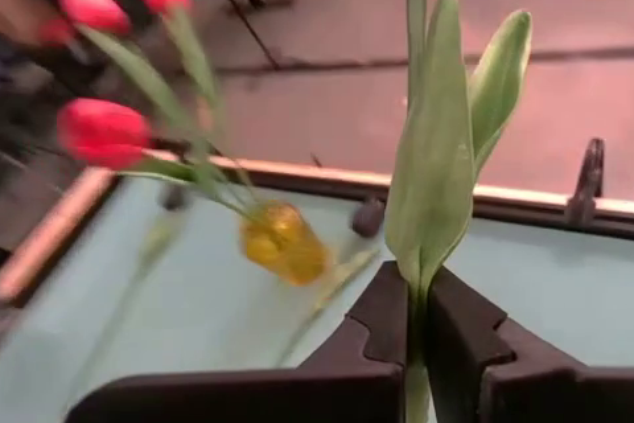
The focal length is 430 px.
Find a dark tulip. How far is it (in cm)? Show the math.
Location: (369, 214)
Endpoints: (360, 234), (377, 199)
Span in pixels = sqrt((377 - 360)^2 + (234 - 199)^2) = 39 px
Real span ≈ 4.3 cm
Distance = focal length * real span / span in pixels = 430 * 4.3 / 39 = 47.4 cm
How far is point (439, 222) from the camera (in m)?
0.098
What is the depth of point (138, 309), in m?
0.568
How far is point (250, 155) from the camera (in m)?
2.218
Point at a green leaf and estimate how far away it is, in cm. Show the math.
Location: (431, 193)
Endpoints: (403, 134), (472, 148)
Span in pixels = sqrt((472 - 403)^2 + (148 - 134)^2) = 70 px
Real span ≈ 1.6 cm
Distance = focal length * real span / span in pixels = 430 * 1.6 / 70 = 9.8 cm
